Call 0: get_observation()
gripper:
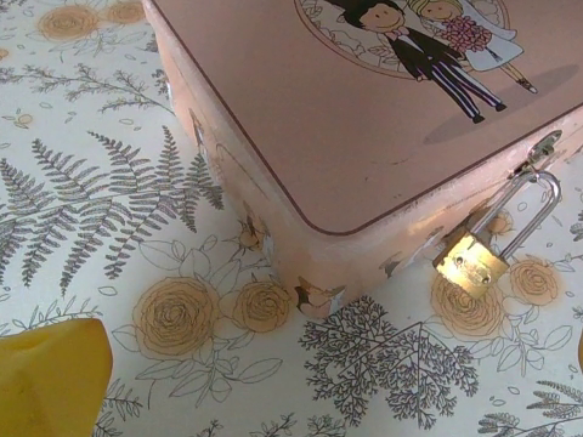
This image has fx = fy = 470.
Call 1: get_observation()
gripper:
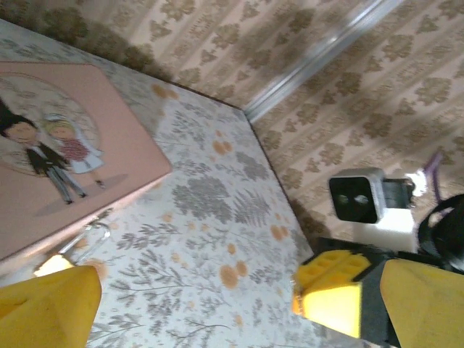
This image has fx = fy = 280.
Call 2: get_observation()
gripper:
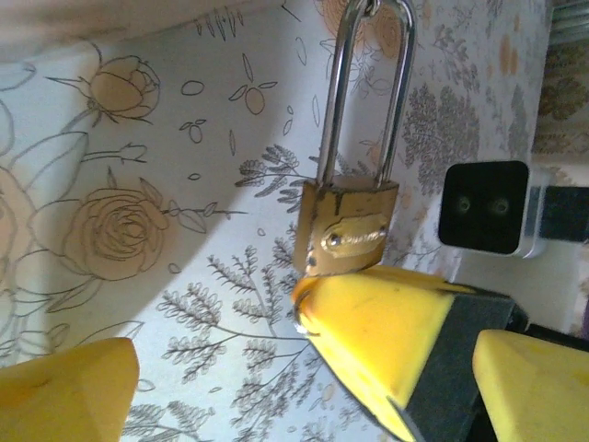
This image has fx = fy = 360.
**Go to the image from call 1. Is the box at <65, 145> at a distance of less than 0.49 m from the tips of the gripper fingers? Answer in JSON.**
{"answer": true}

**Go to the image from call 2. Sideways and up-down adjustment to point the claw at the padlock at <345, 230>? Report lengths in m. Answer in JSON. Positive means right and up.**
{"right_m": 0.012, "up_m": 0.025}

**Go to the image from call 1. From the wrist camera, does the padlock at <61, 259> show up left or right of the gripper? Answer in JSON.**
{"answer": "left"}

